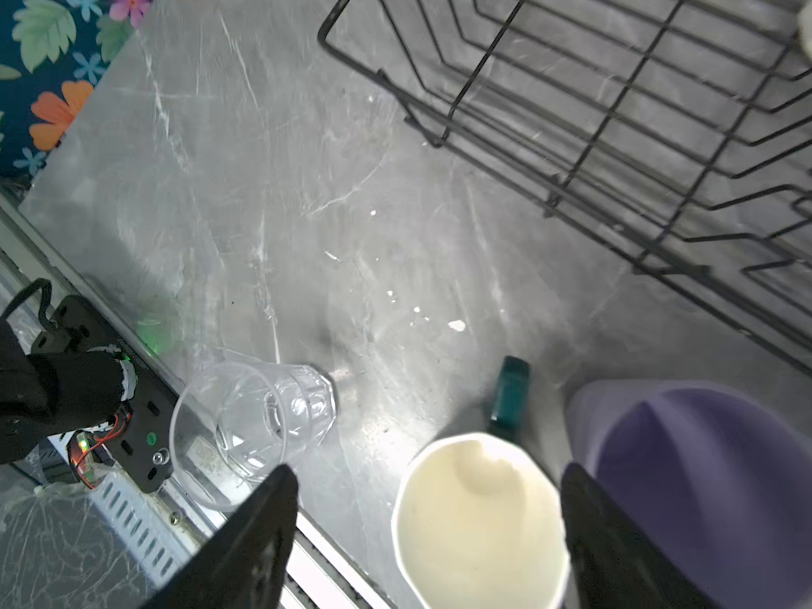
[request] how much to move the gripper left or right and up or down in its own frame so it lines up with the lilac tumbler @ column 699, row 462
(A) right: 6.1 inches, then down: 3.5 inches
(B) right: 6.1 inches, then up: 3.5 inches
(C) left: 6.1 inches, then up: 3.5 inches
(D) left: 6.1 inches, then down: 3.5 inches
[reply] A
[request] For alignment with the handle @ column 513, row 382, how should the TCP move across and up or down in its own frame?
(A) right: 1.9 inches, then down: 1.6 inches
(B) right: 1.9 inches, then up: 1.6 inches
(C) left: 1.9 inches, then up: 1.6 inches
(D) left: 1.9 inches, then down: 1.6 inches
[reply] A
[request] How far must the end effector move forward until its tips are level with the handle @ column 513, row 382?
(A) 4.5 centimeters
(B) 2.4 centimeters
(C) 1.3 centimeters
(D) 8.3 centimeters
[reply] D
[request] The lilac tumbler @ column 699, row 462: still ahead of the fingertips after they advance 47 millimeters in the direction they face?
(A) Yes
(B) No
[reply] A
